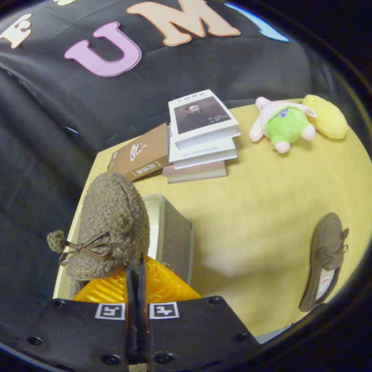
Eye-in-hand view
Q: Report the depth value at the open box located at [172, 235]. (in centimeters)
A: 23.6 cm
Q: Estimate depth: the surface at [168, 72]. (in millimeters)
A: 583 mm
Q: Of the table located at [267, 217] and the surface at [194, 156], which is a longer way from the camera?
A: the surface at [194, 156]
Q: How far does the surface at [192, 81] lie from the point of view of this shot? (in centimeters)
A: 62.8 cm
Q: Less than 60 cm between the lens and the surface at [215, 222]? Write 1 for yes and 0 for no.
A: 1
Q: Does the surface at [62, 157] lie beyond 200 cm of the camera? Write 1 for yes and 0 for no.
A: 0
